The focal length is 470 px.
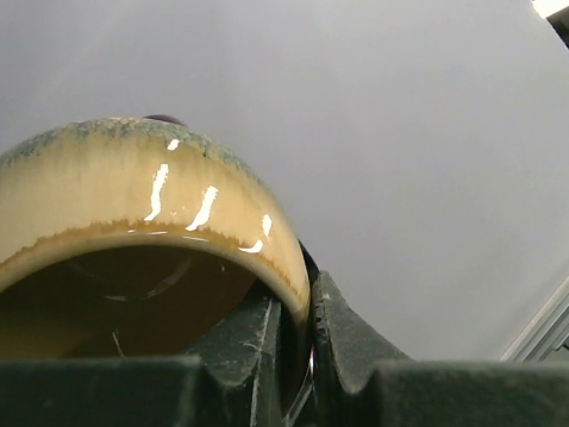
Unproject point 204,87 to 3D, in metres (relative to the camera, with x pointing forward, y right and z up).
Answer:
(0.657, -0.111, 0.176)

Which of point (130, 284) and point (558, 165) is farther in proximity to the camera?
point (558, 165)

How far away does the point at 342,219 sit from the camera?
691mm

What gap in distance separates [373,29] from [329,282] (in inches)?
24.19

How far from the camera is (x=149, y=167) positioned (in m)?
0.10

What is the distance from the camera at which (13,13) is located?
0.65m

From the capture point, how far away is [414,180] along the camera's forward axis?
0.69 metres

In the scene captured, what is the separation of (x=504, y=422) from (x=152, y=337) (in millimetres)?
153

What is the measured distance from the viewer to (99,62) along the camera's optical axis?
655 millimetres

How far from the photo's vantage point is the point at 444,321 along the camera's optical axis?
723 millimetres

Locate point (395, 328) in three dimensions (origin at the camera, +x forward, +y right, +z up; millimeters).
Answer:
(717, 173, -179)

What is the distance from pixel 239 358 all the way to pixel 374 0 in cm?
68.0

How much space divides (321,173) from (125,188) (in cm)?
59.0

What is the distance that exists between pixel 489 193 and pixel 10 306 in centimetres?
69.8

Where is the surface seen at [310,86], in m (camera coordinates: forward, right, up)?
(0.665, 0.037, 0.181)

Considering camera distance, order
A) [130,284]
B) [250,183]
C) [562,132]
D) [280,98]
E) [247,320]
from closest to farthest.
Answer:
[247,320]
[250,183]
[130,284]
[280,98]
[562,132]

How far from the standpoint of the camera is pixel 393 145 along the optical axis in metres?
0.69

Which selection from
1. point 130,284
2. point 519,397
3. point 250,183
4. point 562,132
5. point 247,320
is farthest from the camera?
point 562,132

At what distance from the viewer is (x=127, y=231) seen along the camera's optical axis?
93 millimetres

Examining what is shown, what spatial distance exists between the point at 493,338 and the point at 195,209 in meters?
0.76

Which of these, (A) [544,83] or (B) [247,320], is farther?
(A) [544,83]

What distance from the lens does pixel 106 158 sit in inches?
4.12
